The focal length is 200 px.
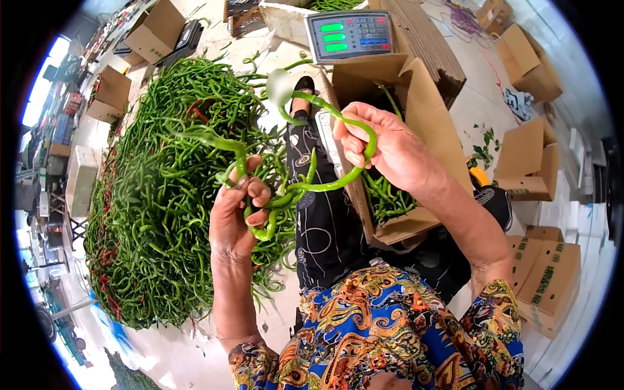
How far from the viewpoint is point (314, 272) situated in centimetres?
41.5

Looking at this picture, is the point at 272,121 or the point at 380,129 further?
the point at 272,121

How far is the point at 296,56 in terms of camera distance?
0.729 m

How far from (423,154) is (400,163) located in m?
0.028

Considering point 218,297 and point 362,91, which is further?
point 362,91

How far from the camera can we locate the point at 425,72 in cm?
31.9

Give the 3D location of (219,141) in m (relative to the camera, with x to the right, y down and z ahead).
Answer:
(-0.109, -0.062, 0.196)

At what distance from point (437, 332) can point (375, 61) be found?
514 millimetres

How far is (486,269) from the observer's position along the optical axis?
0.208m

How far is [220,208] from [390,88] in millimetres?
509

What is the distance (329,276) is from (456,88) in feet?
1.871

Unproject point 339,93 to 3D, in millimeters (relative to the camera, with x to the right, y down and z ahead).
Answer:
(55, -271, 471)

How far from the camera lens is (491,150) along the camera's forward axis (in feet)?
2.243

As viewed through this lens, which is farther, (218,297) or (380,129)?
(218,297)

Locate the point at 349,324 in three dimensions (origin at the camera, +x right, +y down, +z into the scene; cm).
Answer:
(4.8, 19.6, 26.0)

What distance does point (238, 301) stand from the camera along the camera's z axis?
0.889 ft

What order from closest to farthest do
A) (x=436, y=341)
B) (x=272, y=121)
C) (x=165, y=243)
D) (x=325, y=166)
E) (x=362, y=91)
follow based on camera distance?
(x=436, y=341), (x=325, y=166), (x=362, y=91), (x=165, y=243), (x=272, y=121)

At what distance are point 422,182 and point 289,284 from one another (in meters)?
0.667

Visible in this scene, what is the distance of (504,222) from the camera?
27.6 cm

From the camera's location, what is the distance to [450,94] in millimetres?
411

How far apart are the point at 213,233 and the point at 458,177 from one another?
43.5cm

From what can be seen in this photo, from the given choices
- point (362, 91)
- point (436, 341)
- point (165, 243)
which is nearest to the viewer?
point (436, 341)

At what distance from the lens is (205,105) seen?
0.641 metres
